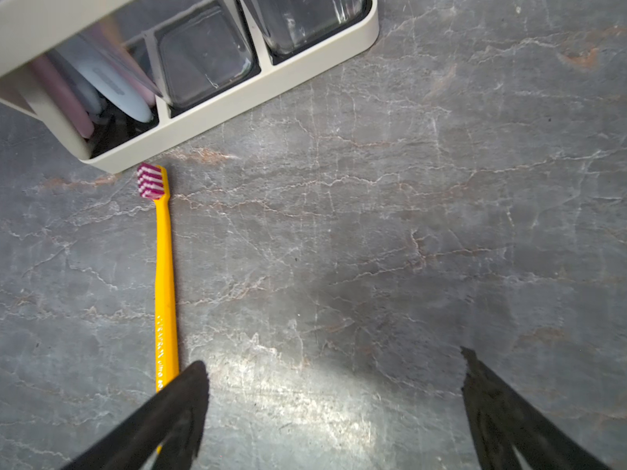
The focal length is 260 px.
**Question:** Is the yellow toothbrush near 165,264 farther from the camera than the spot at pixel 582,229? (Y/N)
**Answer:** Y

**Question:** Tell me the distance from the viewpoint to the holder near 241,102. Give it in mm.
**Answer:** Roughly 183 mm

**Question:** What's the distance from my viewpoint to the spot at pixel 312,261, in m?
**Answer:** Roughly 0.164 m

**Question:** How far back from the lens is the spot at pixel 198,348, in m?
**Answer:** Roughly 0.176 m

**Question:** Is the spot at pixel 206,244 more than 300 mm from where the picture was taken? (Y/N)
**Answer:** N

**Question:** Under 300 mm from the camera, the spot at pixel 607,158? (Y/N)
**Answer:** Y

